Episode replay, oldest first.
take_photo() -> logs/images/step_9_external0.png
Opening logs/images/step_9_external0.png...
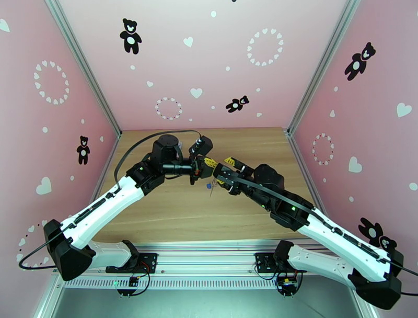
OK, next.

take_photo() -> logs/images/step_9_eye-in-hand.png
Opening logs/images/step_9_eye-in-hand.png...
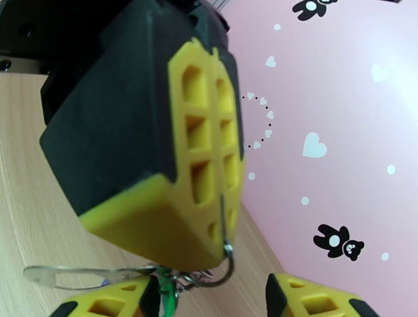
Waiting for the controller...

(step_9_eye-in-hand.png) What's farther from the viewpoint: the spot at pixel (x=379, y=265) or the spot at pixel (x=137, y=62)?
The spot at pixel (x=379, y=265).

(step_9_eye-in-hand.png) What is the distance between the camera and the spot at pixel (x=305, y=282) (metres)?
0.08 metres.

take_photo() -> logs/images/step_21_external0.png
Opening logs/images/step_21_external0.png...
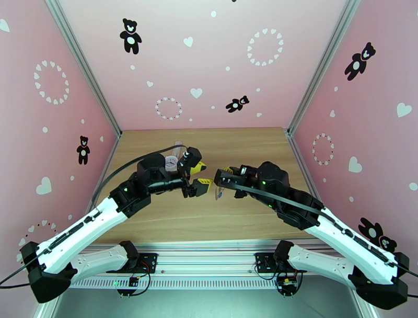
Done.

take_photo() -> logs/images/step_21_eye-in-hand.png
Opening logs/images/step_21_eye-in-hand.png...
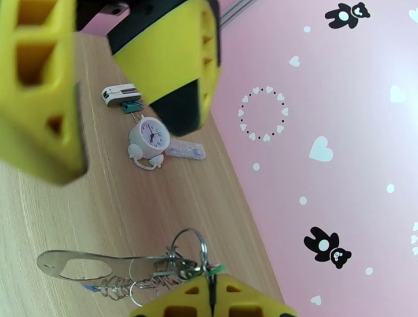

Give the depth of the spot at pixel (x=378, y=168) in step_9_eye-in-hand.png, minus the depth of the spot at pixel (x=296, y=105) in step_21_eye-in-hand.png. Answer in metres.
-0.16 metres.

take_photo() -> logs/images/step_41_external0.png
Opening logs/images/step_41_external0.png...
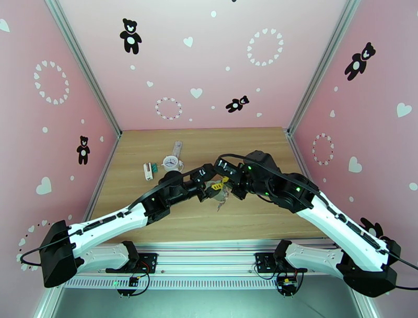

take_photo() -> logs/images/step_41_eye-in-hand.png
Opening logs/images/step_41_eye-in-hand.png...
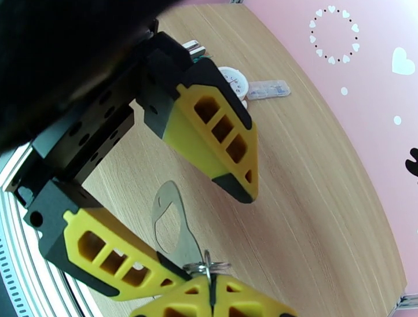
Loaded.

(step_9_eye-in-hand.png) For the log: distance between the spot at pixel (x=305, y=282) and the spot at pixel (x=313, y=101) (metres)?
0.60 metres.

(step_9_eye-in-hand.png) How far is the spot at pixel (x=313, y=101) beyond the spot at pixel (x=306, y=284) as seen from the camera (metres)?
0.51 metres.

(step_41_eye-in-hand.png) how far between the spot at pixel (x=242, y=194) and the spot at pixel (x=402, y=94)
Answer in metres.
0.56 metres.

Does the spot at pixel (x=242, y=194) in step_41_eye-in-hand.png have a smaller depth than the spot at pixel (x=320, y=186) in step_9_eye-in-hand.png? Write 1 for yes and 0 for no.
1

